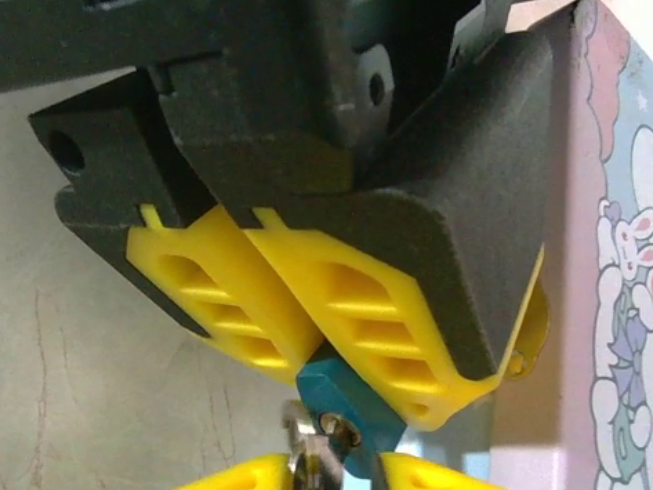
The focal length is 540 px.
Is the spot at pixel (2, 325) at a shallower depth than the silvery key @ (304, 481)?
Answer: No.
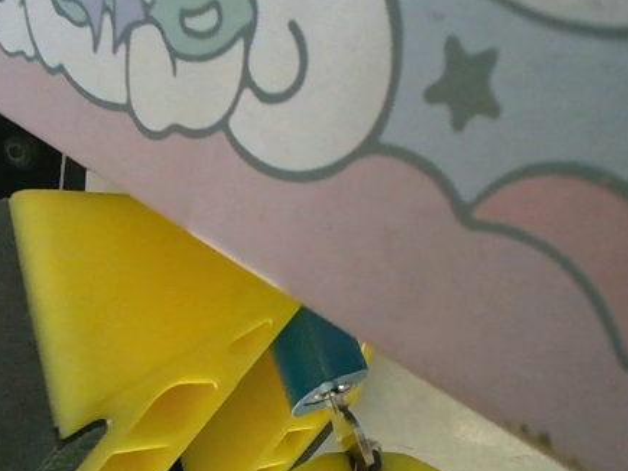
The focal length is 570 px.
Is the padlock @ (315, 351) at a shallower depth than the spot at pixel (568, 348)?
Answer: No.
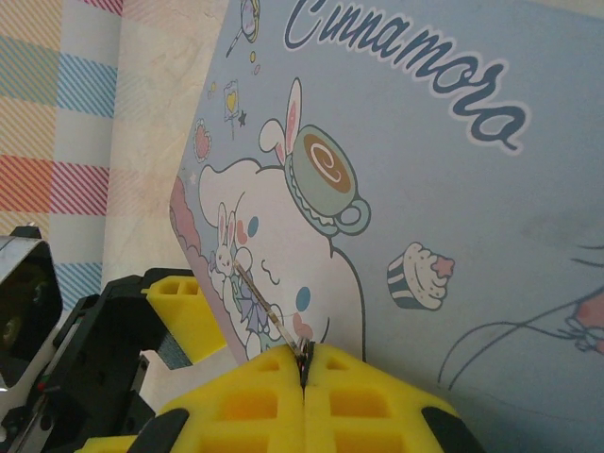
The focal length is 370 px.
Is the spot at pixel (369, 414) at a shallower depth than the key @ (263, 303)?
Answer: Yes.
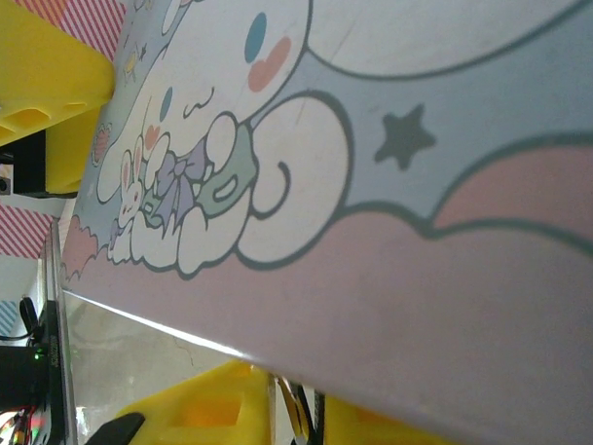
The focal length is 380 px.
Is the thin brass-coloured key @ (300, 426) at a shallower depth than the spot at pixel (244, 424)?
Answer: No.
